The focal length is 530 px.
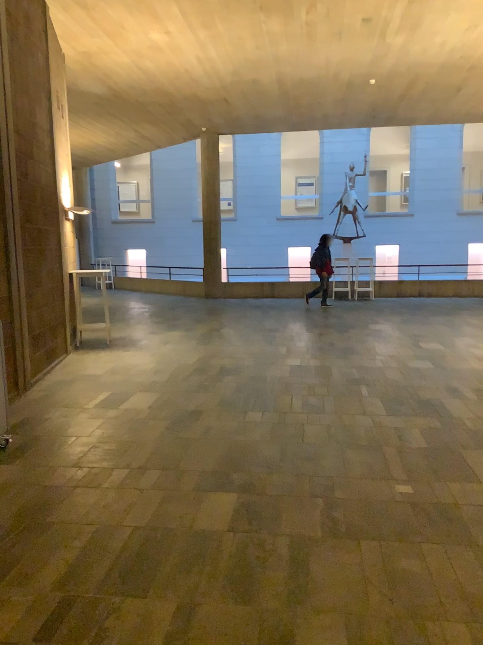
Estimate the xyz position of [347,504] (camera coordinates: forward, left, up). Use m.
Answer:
(3.17, -0.63, -1.12)

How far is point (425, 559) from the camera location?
261cm

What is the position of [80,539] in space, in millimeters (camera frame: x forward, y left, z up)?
(2824, 846, -1182)

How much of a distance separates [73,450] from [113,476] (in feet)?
1.96

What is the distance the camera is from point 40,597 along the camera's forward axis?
2.37 metres

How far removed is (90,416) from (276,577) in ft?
9.23

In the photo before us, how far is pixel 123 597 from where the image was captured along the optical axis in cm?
235

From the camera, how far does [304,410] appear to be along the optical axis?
16.2 feet

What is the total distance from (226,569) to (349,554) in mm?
619

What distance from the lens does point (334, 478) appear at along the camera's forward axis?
11.5 ft

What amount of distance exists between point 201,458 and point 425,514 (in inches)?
62.3

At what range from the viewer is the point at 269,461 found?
3.83 meters

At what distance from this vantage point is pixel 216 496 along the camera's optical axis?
10.8 ft

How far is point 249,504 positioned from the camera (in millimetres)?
3197

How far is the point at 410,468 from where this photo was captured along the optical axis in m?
3.65

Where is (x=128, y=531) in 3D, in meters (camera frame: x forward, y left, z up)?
(2.89, 0.61, -1.17)
